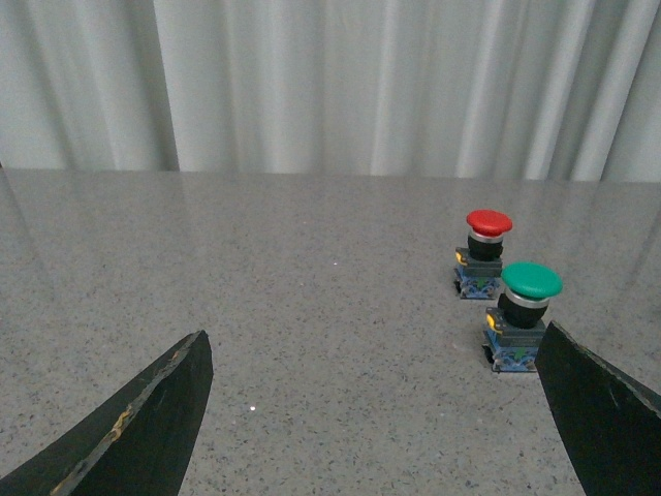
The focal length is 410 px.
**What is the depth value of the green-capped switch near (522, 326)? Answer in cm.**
27.8 centimetres, roughly.

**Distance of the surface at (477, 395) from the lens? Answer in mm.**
Roughly 280 millimetres.

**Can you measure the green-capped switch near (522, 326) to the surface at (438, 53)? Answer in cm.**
I get 47.3 centimetres.

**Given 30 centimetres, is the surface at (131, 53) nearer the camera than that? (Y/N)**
N

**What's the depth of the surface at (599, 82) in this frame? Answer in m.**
About 0.612 metres from the camera.

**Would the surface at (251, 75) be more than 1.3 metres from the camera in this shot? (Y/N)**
N

